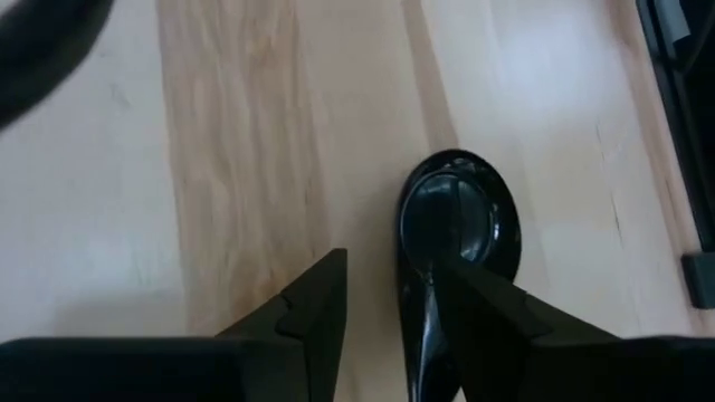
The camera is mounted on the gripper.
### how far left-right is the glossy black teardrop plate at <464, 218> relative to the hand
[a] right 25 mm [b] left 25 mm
[a] right 25 mm

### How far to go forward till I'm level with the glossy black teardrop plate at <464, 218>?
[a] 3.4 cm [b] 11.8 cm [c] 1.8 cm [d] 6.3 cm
[c] 1.8 cm

